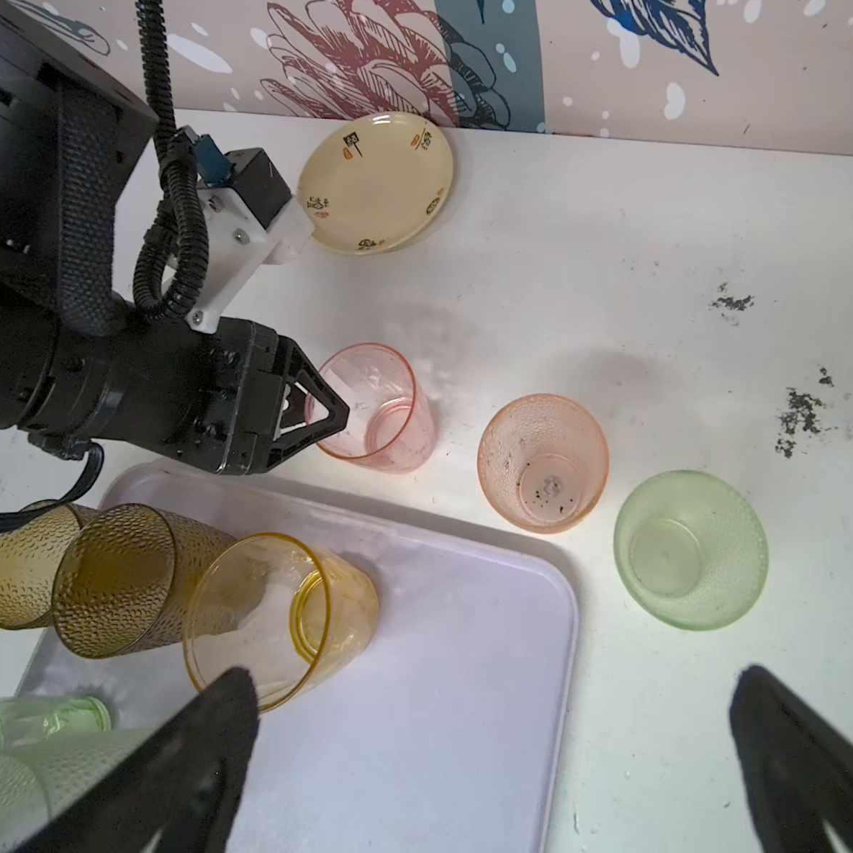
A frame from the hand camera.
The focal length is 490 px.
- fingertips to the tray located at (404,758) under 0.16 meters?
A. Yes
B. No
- B
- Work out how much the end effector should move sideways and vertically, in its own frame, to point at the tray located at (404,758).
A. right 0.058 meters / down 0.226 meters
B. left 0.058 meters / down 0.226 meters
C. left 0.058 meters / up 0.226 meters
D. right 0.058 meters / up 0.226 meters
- B
